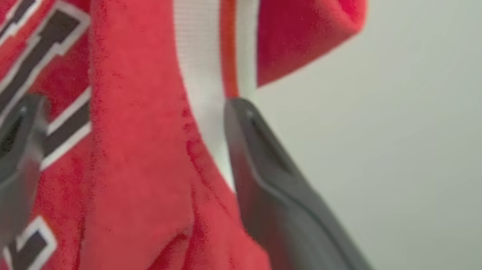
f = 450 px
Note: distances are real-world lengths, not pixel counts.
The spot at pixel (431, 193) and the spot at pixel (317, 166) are 147 millimetres apart.
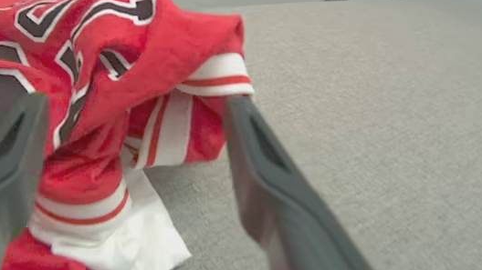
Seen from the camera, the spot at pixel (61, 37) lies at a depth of 165 millimetres.
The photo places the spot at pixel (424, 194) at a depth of 310 millimetres.
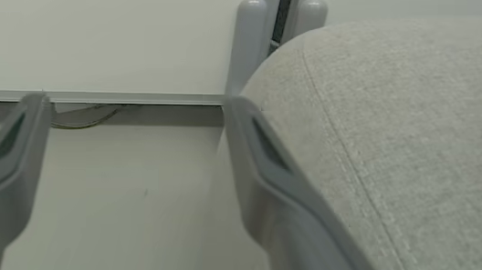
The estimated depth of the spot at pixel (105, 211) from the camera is 590 millimetres.
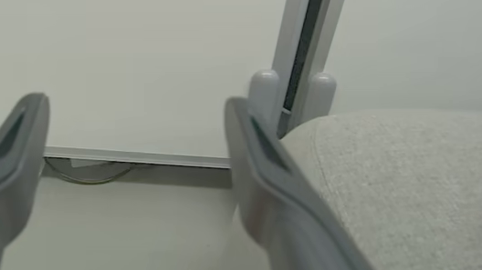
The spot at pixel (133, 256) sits 641 millimetres from the camera.
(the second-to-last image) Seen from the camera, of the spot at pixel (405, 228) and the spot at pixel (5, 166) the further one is the spot at pixel (405, 228).
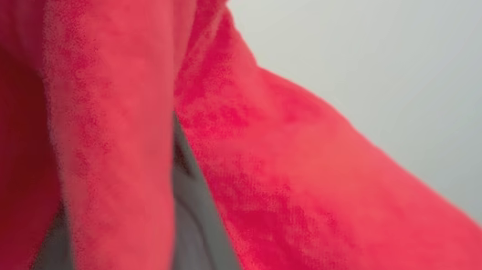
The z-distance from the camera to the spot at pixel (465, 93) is 622 millimetres.
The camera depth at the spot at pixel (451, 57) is 604 millimetres.
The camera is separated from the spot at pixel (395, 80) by 640 millimetres.
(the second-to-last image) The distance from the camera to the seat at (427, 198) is 283 millimetres.
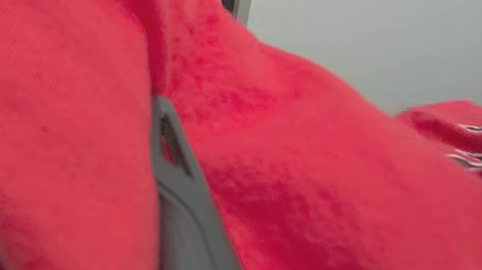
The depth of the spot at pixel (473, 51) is 842 millimetres.
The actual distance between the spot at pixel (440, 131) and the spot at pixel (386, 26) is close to 481 millimetres.
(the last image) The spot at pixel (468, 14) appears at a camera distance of 797 millimetres.
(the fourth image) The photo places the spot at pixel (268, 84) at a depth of 658 millimetres.
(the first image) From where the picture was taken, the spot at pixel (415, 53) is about 596 millimetres away.
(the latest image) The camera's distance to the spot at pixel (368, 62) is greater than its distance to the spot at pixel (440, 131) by 467 millimetres.
